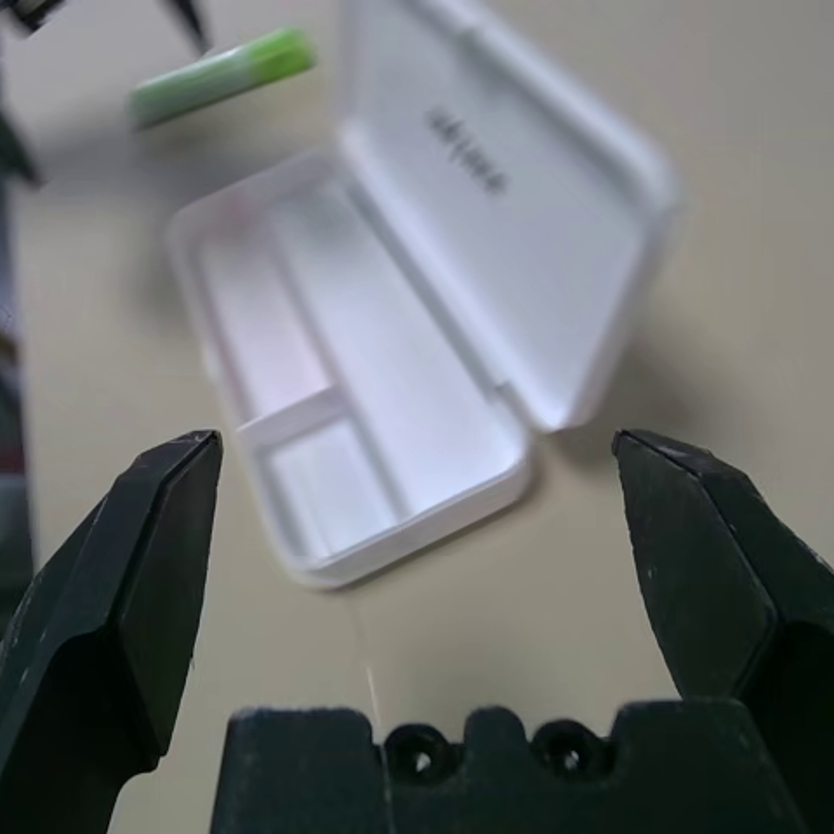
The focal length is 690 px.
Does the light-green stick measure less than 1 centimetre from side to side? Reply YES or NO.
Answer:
NO
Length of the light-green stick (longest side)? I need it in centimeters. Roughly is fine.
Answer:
around 11 centimetres
